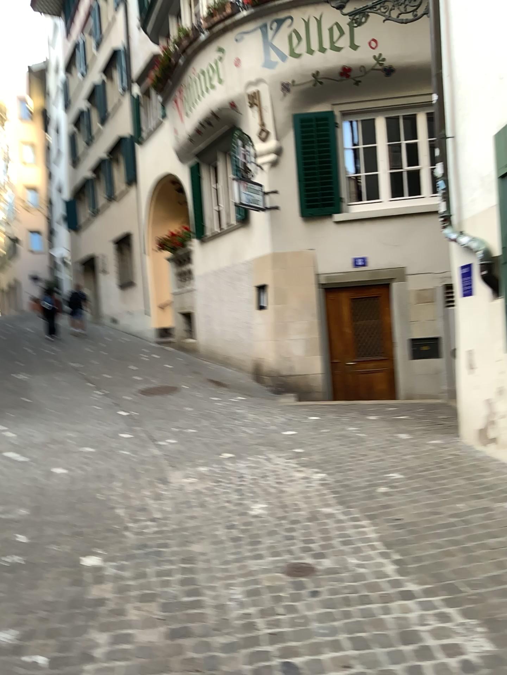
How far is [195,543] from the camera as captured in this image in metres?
3.27

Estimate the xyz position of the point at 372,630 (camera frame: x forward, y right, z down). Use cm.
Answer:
(230, 49, 122)

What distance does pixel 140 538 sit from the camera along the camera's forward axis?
338 centimetres

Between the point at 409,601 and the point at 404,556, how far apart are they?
432 millimetres

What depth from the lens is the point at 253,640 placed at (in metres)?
2.33

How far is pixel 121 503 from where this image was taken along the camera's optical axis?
3971 millimetres

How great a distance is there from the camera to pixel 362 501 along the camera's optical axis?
377 centimetres

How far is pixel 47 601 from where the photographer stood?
267 centimetres

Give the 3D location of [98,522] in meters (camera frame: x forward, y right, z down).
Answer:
(3.65, -1.00, 1.24)

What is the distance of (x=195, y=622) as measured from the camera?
247 cm

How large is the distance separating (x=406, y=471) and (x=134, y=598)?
2.41m

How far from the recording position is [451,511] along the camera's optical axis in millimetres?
3438

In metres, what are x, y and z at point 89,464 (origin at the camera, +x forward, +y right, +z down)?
(4.80, -1.38, 1.14)

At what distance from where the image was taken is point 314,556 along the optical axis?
2.99m
